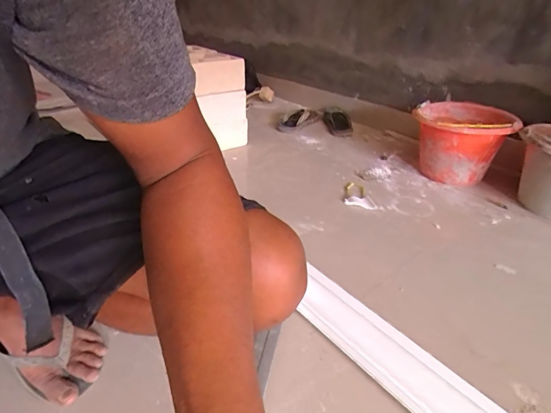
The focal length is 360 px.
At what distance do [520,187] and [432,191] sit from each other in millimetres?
258

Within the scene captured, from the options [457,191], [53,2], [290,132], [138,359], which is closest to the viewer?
[53,2]

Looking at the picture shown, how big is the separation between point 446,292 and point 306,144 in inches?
34.58

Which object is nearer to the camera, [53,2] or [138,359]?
[53,2]

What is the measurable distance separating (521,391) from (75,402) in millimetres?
634

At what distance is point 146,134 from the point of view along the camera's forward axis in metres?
0.240

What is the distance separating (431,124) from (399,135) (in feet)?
1.580

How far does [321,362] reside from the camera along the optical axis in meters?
0.557

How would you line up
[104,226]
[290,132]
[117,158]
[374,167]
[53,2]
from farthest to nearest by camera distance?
[290,132] → [374,167] → [117,158] → [104,226] → [53,2]

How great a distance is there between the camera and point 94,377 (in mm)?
509

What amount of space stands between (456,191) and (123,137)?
1.069 m

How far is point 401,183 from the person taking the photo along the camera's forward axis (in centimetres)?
111.2

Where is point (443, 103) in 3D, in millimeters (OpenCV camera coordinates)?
(574, -350, 1217)

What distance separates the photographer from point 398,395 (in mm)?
496

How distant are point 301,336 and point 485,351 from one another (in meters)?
0.291

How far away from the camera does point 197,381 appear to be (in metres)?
0.185

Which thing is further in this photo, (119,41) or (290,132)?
(290,132)

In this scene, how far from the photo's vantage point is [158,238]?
257 mm

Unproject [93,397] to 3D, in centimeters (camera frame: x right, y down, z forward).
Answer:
(-25.5, 26.8, 50.1)

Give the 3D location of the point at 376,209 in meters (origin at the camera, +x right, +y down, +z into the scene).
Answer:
(0.275, 0.007, 0.973)

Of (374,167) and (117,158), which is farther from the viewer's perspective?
(374,167)

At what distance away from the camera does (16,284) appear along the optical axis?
0.997ft

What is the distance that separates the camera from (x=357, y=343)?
562mm
